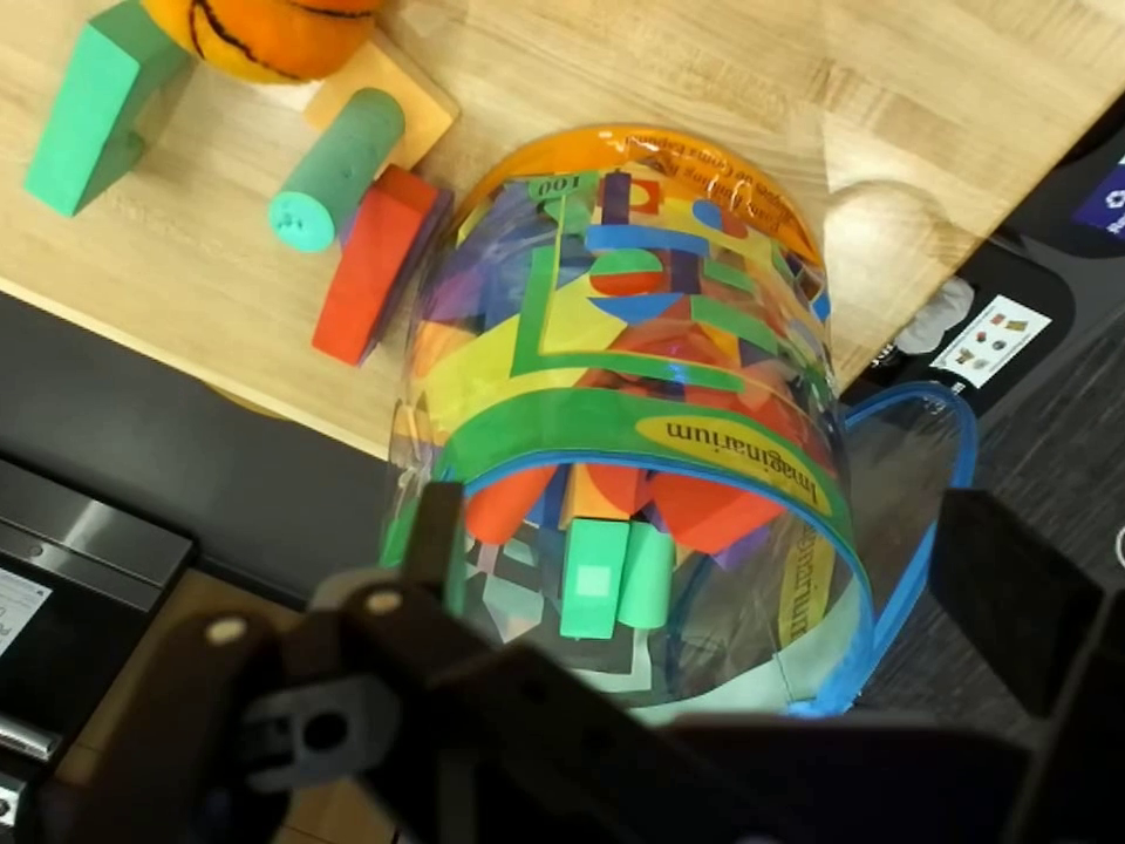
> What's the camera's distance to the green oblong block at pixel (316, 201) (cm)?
45.3
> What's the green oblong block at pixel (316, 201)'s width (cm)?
3.6
